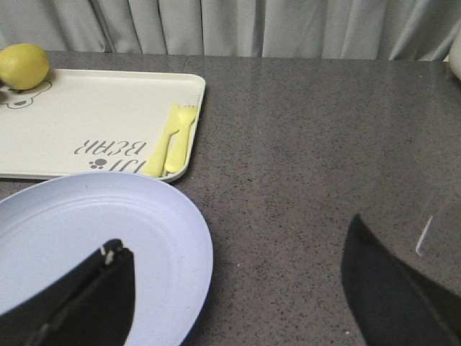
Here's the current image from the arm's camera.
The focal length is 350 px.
### Say whether the tray near [87, 120] is less than 800 mm from the pincer tips.
yes

### What's the along-axis gap between the gripper tips and the plate near [60, 219] in millimetres?
211 mm

### Side of the plate near [60, 219] with respect to the end effector: left or right?
left

